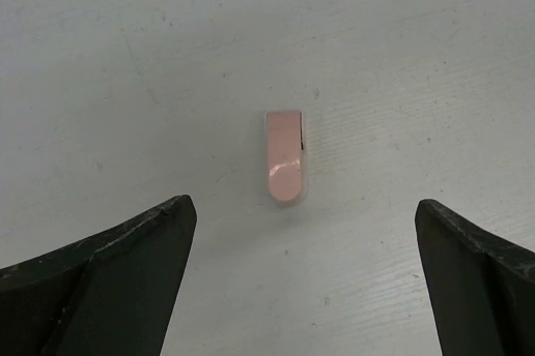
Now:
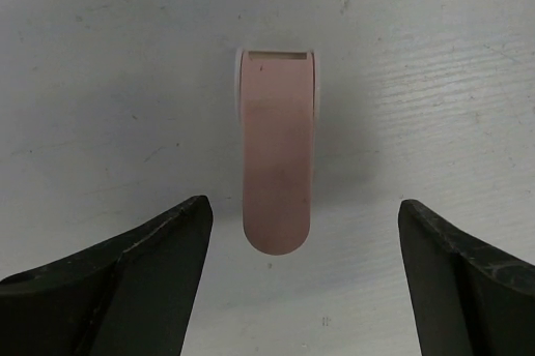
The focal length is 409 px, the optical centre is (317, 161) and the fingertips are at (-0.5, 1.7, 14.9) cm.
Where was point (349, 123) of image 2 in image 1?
[324, 155]
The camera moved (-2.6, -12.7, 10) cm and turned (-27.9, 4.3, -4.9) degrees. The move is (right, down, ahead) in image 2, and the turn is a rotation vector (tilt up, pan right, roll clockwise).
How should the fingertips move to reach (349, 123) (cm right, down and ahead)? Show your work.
Match in image 1: (324, 155)
Lens distortion: small
Without the rotation = (324, 155) rotated by (27.9, -4.3, 4.9) degrees = (302, -64)
Shift in y = -64 - 123 = -187 px
Pixels from centre = -64 - 161 = -225 px
Depth = (focal length · move down - pixels from centre · move ahead) / shift = (409 · (-12.7) - (-225) · 10) / (-187) = (-5194.3 - (-2250)) / (-187) = -2944.3 / (-187) = 15.7 cm
Right of the camera = (x - centre x) · depth / focal length = (349 - 317) · 15.7 / 409 = 1.2 cm
Down from the camera = (y - centre y) · depth / focal length = (123 - 161) · 15.7 / 409 = -1.5 cm
From the fingertips = (right, down, depth) - fingertips = (1.2, -1.5, 15.7) - (-0.5, 1.7, 14.9) = (1.7, -3.2, 0.8) cm
Between the fingers? no
